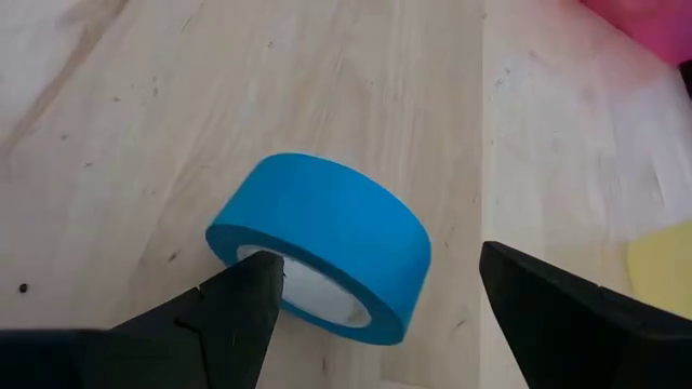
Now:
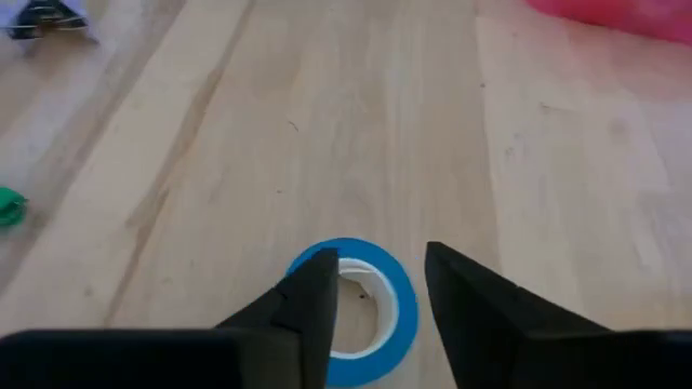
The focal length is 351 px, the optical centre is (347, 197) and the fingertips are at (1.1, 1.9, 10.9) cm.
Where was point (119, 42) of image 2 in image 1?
out of view
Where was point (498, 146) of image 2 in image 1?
[491, 75]
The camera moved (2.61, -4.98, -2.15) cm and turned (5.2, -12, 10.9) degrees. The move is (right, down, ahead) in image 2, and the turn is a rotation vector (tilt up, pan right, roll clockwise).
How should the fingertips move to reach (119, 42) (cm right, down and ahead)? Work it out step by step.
In image 1: out of view, so can't triangulate
Depth ≈ 23.9 cm
Right of the camera ≈ -15.7 cm
Down from the camera ≈ -10.7 cm
Offset = (right, down, depth) − fingertips = (-15.7, -10.7, 23.9) − (1.1, 1.9, 10.9) = (-16.8, -12.6, 13.0) cm
Between the fingers? no
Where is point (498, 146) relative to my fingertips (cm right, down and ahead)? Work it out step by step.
In image 1: (491, 75)
Lens distortion: small
Corrected for the turn = (491, 75) rotated by (-5.2, 12, -10.9) degrees = (553, 65)
Disparity in y = 65 − 146 = -81 px
Pixels from centre = 65 − 197 = -132 px
Depth = (focal length × move down − pixels from centre × move ahead) ÷ disparity = (351 × (-4.98) − (-132) × (-2.15)) ÷ (-81) = (-1747.98 − 283.8) ÷ (-81) = -2031.78 ÷ (-81) = 25.1 cm
Right of the camera = (x − centre x) × depth ÷ focal length = (498 − 347) × 25.1 ÷ 351 = 10.8 cm
Down from the camera = (y − centre y) × depth ÷ focal length = (146 − 197) × 25.1 ÷ 351 = -3.6 cm
Offset = (right, down, depth) − fingertips = (10.8, -3.6, 25.1) − (1.1, 1.9, 10.9) = (9.7, -5.5, 14.2) cm
Between the fingers? no
